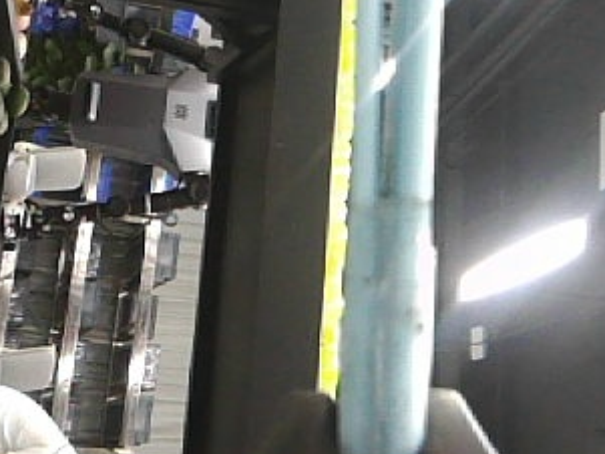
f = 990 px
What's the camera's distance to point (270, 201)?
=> approximately 1.519 metres
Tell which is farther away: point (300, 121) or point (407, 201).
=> point (300, 121)
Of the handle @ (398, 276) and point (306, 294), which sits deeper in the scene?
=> point (306, 294)
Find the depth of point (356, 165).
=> approximately 0.119 metres
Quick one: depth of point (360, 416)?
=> approximately 0.111 metres
